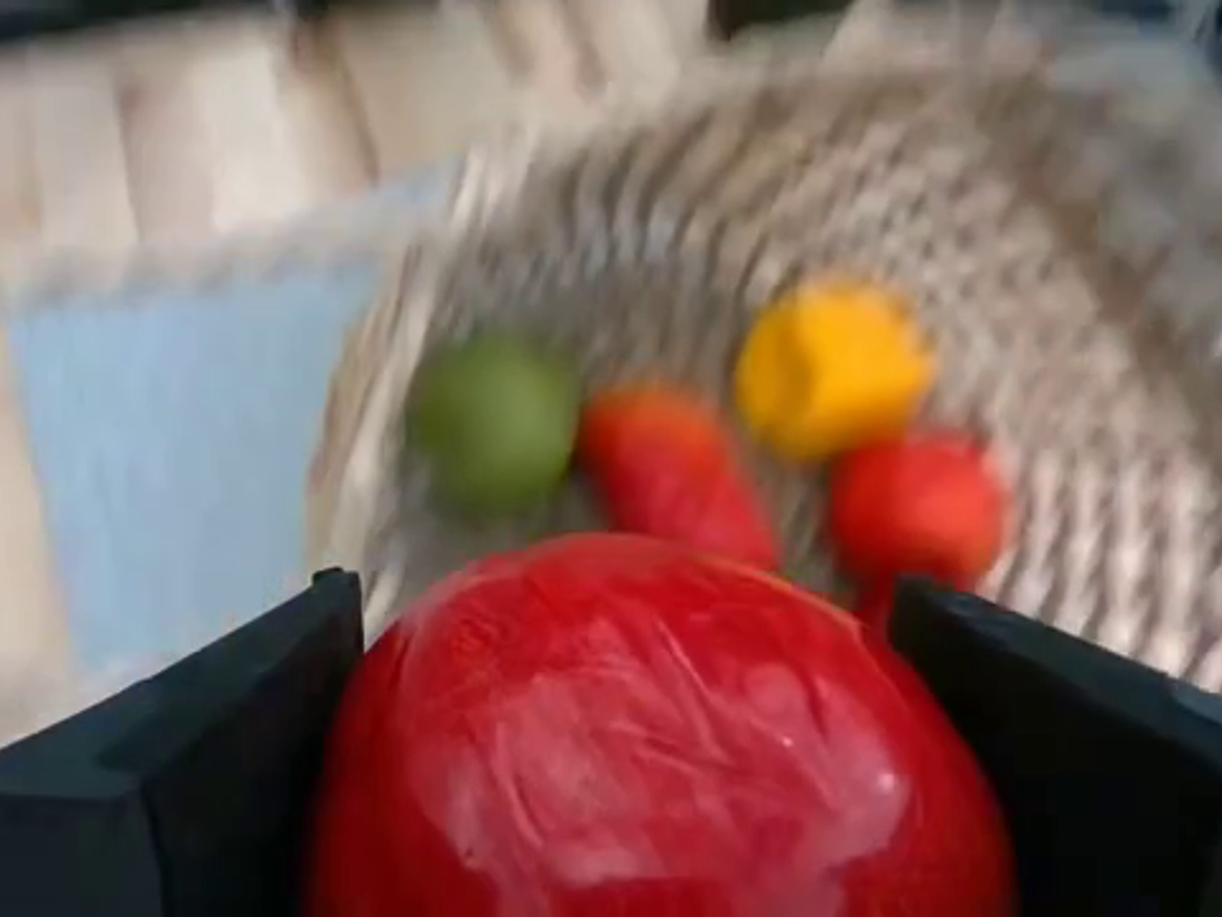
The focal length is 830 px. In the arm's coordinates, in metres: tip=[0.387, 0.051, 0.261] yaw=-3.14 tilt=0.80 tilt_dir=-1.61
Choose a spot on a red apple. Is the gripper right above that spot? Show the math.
Red apple: pixel (658, 739)
Where the gripper would land: (644, 604)
Offset right in the picture: about -0.004 m
Offset up in the picture: about -0.021 m
Picture right, in the arm's axes = (cos(yaw), sin(yaw)) = (cos(-3.14), sin(-3.14)) = (-1.000, -0.002)
Picture up, in the arm's axes = (-sin(yaw), cos(yaw)) = (0.002, -1.000)
Move = offset right * picture right + offset up * picture up = -0.004 * (-1.000, -0.002) + (-0.021) * (0.002, -1.000) = (0.004, 0.021) m
New position = tip + move = (0.387, 0.051) + (0.004, 0.021) = (0.391, 0.072) m
Distance to move = sqrt(0.004^2 + 0.021^2) = 0.021 m
Lined up (within 0.02 m)? 0.021 >= 0.02, so no
